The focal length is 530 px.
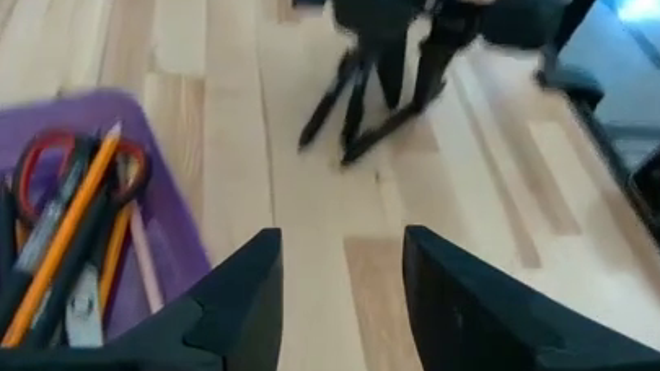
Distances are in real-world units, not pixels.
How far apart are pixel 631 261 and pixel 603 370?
1.241ft

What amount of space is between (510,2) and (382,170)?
13.9 cm

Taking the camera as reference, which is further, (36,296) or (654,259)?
(654,259)

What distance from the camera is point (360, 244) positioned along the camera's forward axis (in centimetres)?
34.1

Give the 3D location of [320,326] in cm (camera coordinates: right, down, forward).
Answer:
(-0.6, 7.9, 30.0)

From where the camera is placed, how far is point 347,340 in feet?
0.98

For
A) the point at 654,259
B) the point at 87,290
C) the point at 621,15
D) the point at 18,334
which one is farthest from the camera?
the point at 621,15

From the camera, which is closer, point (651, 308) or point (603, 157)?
point (651, 308)

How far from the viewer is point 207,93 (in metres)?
0.40

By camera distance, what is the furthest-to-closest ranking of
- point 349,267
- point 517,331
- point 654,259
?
1. point 654,259
2. point 349,267
3. point 517,331

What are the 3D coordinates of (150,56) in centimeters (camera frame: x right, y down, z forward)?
(-14.3, -10.4, 40.9)

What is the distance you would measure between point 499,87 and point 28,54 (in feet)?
1.29

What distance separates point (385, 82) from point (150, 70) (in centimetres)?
18.3

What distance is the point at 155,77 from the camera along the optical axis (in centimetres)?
39.6

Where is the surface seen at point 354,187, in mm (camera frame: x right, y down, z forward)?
(16, 1, 369)

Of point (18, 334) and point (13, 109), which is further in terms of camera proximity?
point (13, 109)

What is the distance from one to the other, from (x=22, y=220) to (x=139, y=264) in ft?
0.22

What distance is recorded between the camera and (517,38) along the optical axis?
325 mm

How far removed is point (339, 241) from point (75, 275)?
0.15 meters

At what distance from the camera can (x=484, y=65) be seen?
1.619ft

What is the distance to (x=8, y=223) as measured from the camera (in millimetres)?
266

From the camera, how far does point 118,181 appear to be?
0.30 m

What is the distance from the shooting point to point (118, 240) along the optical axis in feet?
0.94
